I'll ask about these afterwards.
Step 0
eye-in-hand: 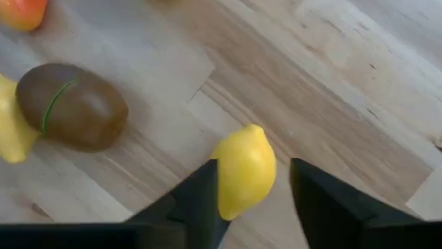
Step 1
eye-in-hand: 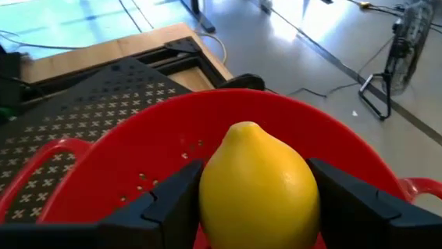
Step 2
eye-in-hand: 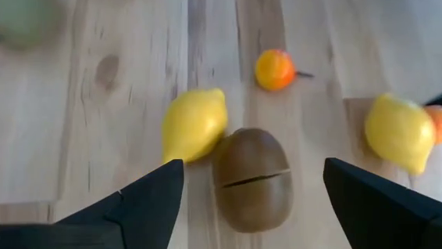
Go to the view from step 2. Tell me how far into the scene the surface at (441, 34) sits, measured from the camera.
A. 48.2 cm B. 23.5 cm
B
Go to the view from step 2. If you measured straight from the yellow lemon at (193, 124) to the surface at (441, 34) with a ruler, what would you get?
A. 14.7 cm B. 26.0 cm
B
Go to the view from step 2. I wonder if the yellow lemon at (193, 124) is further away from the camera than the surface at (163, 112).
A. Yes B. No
B
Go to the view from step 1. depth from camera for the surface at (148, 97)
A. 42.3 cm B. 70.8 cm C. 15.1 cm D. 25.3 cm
D
